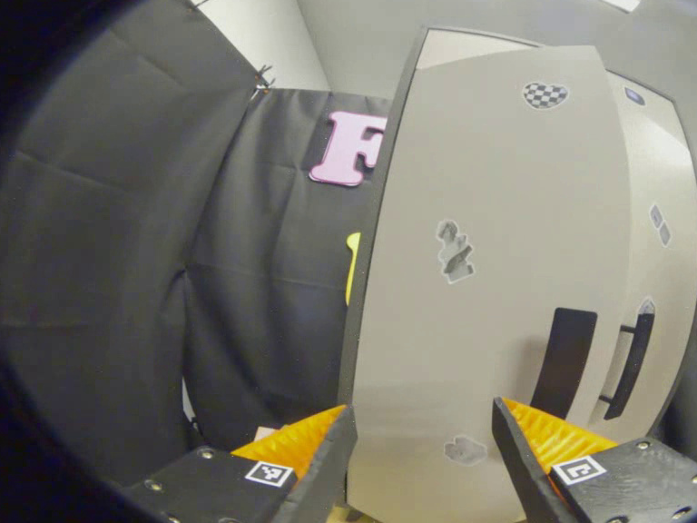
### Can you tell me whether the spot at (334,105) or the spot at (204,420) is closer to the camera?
the spot at (204,420)

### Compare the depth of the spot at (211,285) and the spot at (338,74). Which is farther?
the spot at (338,74)

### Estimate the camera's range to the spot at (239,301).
~37.2 inches

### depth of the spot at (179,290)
~35.0 inches

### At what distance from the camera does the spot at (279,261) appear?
~38.5 inches

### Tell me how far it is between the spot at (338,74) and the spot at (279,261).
~96.9 inches

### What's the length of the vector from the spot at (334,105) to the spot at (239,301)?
~37.5 inches

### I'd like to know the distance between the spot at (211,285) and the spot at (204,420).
~23.6 inches

